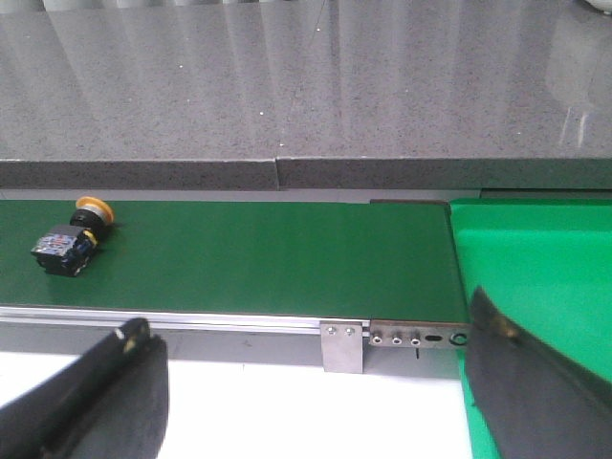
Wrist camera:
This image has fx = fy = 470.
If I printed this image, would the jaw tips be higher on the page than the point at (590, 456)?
yes
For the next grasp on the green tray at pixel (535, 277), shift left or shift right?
right
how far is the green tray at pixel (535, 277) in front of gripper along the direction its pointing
33.1cm
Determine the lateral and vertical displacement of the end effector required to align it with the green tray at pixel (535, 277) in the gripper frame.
23.0cm right / 15.3cm down
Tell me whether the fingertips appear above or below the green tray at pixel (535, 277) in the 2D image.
below
